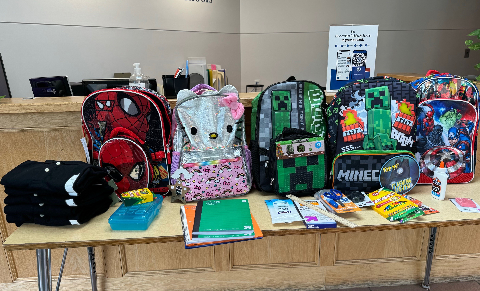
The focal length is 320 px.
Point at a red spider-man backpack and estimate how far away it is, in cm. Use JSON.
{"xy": [129, 136], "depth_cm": 106.4}
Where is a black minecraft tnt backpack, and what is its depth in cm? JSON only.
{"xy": [369, 129], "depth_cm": 110.6}
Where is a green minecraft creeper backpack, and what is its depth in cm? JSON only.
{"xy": [289, 138], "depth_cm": 108.4}
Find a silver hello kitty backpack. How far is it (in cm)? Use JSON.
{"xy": [210, 143], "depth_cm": 111.8}
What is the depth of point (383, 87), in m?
1.105
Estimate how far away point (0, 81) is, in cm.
157.6
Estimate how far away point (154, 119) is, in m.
1.084
